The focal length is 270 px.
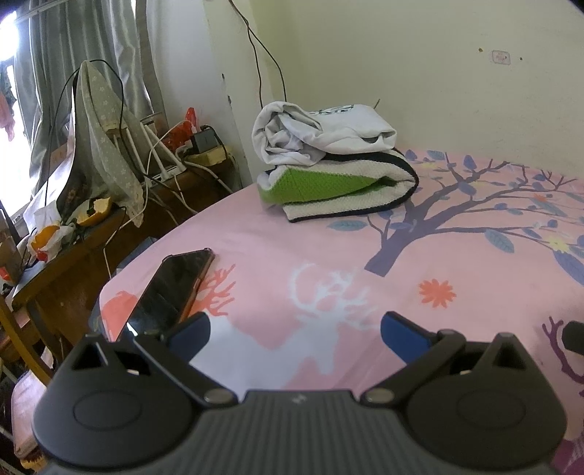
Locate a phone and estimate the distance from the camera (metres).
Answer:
(172,289), 0.273 metres

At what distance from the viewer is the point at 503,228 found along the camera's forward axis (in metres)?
0.24

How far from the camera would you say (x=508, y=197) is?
296 millimetres

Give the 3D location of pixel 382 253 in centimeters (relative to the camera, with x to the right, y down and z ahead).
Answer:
(7.9, 0.2, 25.6)

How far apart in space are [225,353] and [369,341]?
0.11m

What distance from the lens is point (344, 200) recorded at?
1.044ft

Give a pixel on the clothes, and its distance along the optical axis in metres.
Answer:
(328, 172), 0.296 metres

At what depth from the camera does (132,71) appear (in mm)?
677

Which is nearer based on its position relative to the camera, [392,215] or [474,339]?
[474,339]

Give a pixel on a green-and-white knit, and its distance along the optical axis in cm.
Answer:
(339, 188), 30.5 cm

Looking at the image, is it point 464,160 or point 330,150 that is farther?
point 464,160

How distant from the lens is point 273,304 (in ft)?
0.77

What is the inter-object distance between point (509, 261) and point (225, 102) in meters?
0.65

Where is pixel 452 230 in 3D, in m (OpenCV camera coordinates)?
(0.162, -0.022, 0.260)

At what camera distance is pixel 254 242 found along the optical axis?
0.33 metres

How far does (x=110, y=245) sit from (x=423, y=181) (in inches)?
24.57

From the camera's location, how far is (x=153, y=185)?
0.55 meters

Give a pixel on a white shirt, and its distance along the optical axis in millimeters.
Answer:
[321, 133], 267 millimeters

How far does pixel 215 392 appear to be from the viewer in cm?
6.2

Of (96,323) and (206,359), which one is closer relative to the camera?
(206,359)

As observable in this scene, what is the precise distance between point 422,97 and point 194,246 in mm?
483
